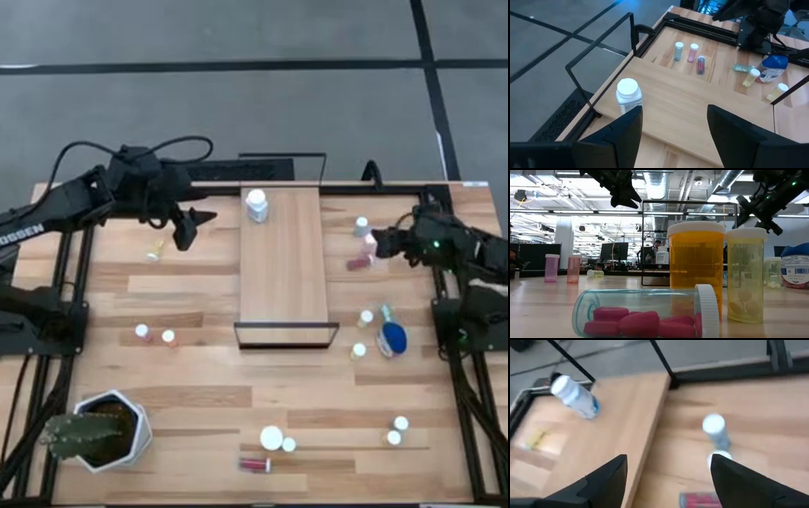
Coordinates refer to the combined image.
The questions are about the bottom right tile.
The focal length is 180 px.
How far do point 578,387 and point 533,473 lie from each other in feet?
0.93

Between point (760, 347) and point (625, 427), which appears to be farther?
point (760, 347)

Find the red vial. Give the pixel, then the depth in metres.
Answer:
[702,501], 0.229 metres

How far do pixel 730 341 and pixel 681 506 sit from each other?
1.58 metres

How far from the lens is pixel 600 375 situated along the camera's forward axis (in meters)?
2.21

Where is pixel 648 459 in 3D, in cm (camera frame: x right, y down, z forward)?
(-2.0, 6.0, 31.5)

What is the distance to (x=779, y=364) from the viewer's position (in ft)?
0.87

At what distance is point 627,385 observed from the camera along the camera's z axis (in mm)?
367

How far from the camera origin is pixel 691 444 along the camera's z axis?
0.958ft

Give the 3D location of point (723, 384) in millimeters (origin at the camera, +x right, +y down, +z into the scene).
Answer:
(109, -68, 320)

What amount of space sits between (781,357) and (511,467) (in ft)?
2.24

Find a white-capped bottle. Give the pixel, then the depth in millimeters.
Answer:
[715,430], 220 millimeters

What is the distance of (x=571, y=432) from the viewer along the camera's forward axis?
37.7 cm

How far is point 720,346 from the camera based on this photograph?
5.073 ft

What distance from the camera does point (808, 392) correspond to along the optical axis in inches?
9.92

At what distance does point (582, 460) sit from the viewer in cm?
32.1

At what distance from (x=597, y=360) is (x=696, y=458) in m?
2.47

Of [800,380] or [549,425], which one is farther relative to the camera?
[549,425]
